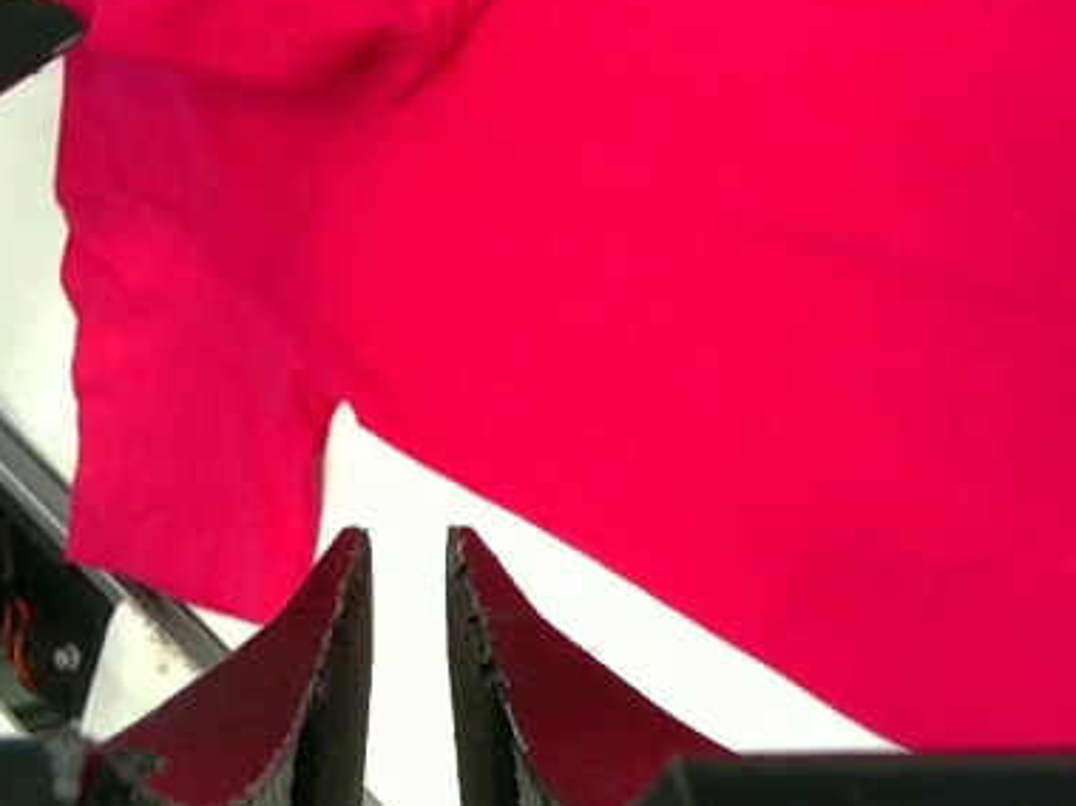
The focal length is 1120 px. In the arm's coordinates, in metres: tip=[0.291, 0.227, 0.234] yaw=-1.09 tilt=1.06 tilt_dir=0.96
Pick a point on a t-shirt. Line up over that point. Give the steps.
T-shirt: at (745, 112)
Spot straight below the gripper: (914, 455)
Offset right in the image ≈ -0.050 m
Offset up in the image ≈ 0.106 m
Image right, in the arm's axes = (cos(yaw), sin(yaw)) = (cos(-1.09), sin(-1.09)) = (0.462, -0.887)
Image up, in the arm's axes = (-sin(yaw), cos(yaw)) = (0.887, 0.462)
Move = offset right · image right + offset up · image up = -0.050 · (0.462, -0.887) + 0.106 · (0.887, 0.462) = (0.071, 0.093) m
Target = tip + move = (0.291, 0.227) + (0.071, 0.093) = (0.362, 0.320) m
Length of the move = √(0.071² + 0.093²) = 0.117 m
Lined up to begin with (within 0.02 m)? 0.117 ≥ 0.02, so no
